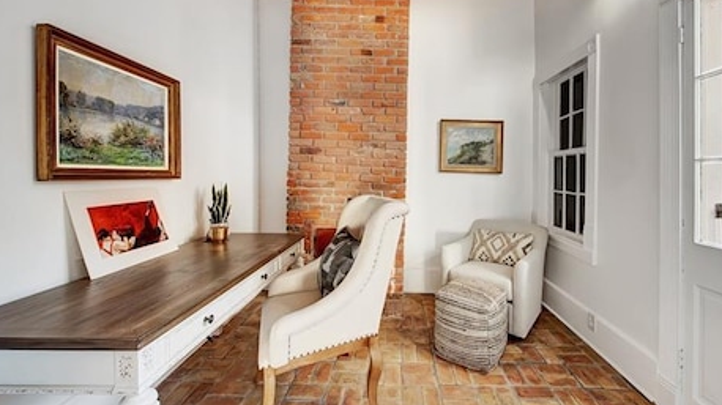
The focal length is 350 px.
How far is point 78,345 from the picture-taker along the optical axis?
106cm

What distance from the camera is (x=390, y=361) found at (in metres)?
2.30

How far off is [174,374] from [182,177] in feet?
3.80

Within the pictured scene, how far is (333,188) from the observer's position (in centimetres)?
326

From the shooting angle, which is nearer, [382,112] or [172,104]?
[172,104]

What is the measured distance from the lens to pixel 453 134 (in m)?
3.34

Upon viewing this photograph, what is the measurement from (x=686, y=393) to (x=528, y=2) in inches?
129

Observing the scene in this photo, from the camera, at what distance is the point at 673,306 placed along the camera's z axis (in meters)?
1.61

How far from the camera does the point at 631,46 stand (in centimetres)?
183

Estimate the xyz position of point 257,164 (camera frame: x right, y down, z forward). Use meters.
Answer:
(-0.97, -0.38, 3.49)

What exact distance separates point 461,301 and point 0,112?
2224 millimetres

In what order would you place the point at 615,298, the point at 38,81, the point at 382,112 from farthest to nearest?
1. the point at 382,112
2. the point at 615,298
3. the point at 38,81

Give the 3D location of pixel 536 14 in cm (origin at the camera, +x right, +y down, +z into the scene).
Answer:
(170, -181, 309)

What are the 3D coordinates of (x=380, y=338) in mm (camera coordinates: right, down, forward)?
(164, 956, 2607)

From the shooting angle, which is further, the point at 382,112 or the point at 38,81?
the point at 382,112

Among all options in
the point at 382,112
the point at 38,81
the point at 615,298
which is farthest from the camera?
the point at 382,112

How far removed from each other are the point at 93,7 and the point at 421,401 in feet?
7.97

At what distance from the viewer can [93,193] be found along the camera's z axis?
5.44 ft

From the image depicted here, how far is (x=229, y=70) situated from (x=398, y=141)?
4.97 feet

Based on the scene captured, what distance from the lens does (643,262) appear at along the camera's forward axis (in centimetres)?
181

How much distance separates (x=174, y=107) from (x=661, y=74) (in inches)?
106

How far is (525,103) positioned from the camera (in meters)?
3.23

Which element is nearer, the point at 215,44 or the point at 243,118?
the point at 215,44
